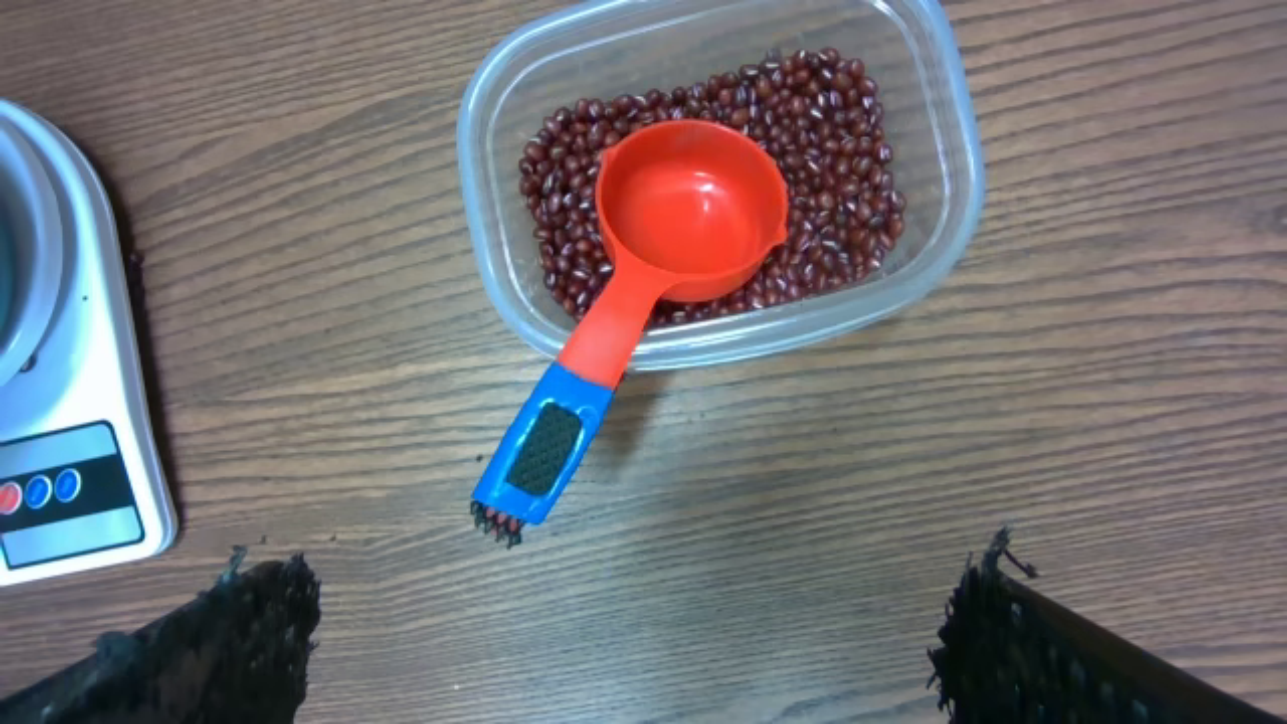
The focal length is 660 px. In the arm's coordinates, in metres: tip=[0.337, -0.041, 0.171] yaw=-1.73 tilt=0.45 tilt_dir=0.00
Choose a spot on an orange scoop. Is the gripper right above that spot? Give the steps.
Orange scoop: pixel (690, 208)
Where the gripper would land: (673, 450)
Offset right in the image: about 0.007 m
Offset up in the image: about 0.093 m
Image right, in the arm's axes = (cos(yaw), sin(yaw)) = (cos(-1.73), sin(-1.73)) = (-0.159, -0.987)
Image up, in the arm's axes = (-sin(yaw), cos(yaw)) = (0.987, -0.159)
Move = offset right * image right + offset up * image up = 0.007 * (-0.159, -0.987) + 0.093 * (0.987, -0.159) = (0.091, -0.022) m
Target = tip + move = (0.337, -0.041) + (0.091, -0.022) = (0.428, -0.063) m
Distance to move = sqrt(0.091^2 + (-0.022)^2) = 0.094 m
Lined up (within 0.02 m)? 0.094 >= 0.02, so no
